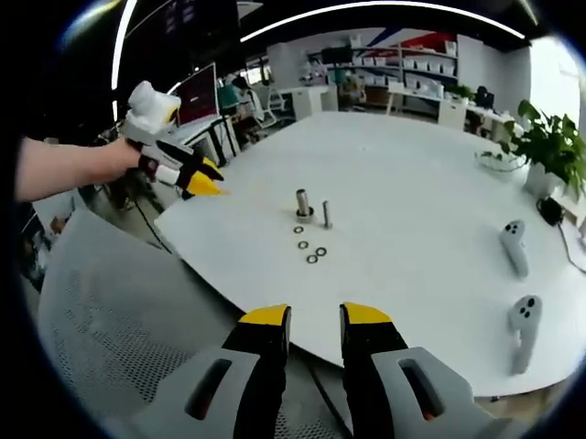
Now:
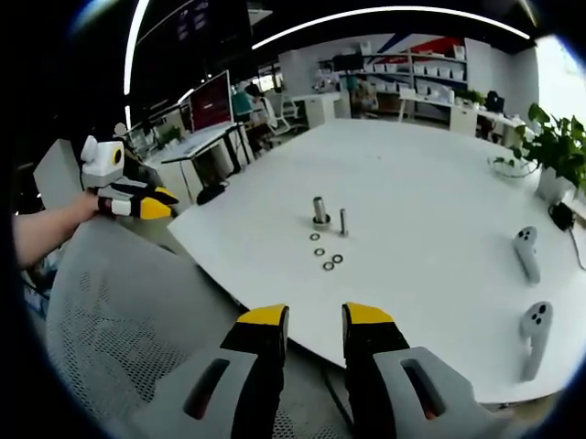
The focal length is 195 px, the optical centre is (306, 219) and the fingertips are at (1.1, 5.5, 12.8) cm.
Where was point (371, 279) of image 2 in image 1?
[356, 272]
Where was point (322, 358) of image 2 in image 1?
[316, 357]
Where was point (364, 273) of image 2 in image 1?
[349, 267]
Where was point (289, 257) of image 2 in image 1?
[273, 251]
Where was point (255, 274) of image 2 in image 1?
[240, 269]
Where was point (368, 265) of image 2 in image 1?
[353, 258]
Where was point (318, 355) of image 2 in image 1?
[310, 353]
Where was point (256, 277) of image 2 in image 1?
[242, 272]
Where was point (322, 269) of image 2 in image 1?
[305, 262]
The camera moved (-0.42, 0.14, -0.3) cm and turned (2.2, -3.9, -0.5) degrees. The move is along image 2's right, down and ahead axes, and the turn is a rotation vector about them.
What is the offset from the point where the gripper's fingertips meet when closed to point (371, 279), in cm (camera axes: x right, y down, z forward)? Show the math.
Match in image 1: (356, 272)
Lens distortion: small
Without the rotation = (356, 272) rotated by (-2.2, 3.9, 0.5) degrees = (371, 282)
Shift in y = 282 - 279 = 3 px, too small to triangulate
Depth by eye ≈ 27.8 cm
Right of the camera ≈ 10.0 cm
Down from the camera ≈ 9.2 cm
Offset = (right, down, depth) - fingertips = (10.0, 9.2, 27.8) - (1.1, 5.5, 12.8) = (8.9, 3.7, 15.0) cm
Between the fingers? no
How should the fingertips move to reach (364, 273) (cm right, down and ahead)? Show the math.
Match in image 1: (349, 267)
Lens distortion: small
Without the rotation = (349, 267) rotated by (-2.2, 3.9, 0.5) degrees = (363, 276)
Shift in y = 276 - 273 = 3 px, too small to triangulate
Depth by eye ≈ 28.8 cm
Right of the camera ≈ 9.2 cm
Down from the camera ≈ 8.5 cm
Offset = (right, down, depth) - fingertips = (9.2, 8.5, 28.8) - (1.1, 5.5, 12.8) = (8.1, 3.0, 16.0) cm
Between the fingers? no
